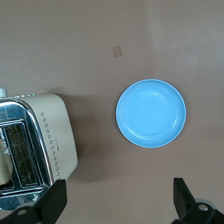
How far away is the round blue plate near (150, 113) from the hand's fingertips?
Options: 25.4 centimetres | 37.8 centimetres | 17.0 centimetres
37.8 centimetres
